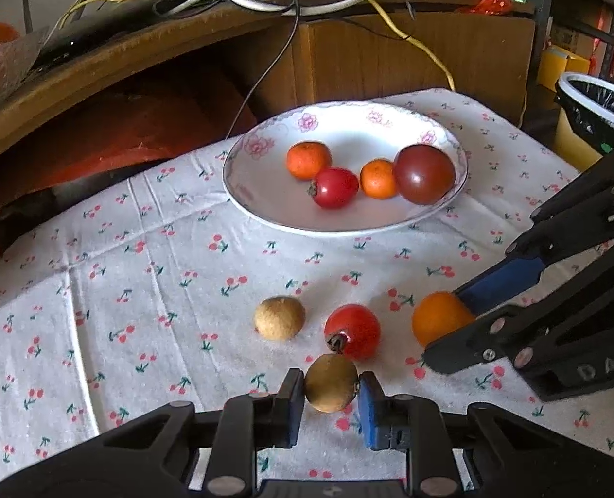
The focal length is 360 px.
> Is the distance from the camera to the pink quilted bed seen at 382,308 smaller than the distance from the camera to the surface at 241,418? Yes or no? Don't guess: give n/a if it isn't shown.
n/a
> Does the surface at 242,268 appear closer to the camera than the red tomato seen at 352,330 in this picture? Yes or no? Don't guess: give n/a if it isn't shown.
No.
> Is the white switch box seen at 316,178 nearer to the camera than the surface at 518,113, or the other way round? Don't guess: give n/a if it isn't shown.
n/a
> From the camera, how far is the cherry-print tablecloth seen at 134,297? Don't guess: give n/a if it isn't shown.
22.3 centimeters.
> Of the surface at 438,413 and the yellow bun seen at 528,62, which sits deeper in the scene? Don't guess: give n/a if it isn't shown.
n/a
